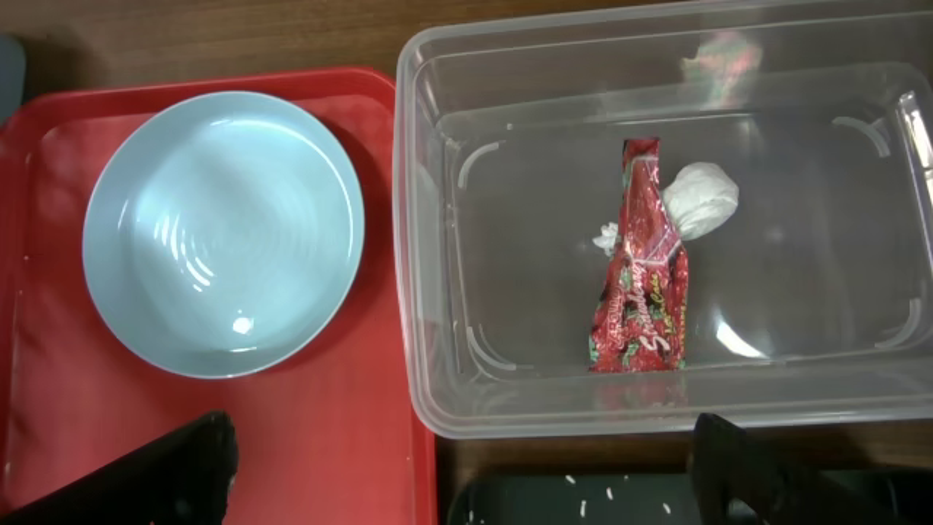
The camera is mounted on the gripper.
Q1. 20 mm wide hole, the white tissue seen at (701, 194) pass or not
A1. No.

